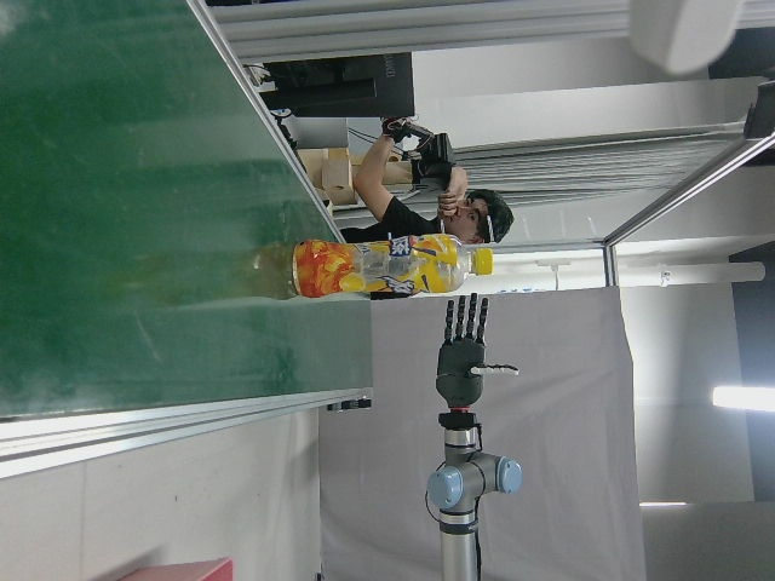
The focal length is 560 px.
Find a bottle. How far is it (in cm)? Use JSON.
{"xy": [431, 263], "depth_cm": 64.9}
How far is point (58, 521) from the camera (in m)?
0.515
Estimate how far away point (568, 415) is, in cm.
164.3
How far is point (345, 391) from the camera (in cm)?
96.9
